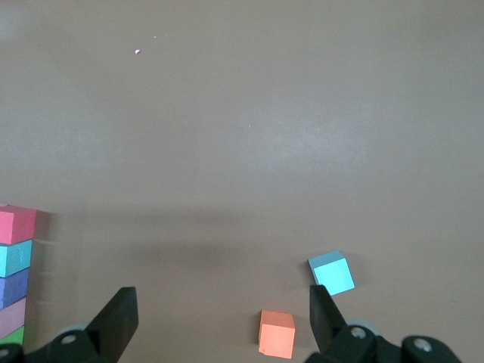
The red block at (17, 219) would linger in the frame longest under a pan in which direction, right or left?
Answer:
left
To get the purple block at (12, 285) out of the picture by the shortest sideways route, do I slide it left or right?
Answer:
left
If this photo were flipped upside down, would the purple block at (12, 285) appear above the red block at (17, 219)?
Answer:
yes
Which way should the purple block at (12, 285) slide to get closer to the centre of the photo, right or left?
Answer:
right
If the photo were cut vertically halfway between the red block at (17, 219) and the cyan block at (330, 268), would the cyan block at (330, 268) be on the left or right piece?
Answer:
right
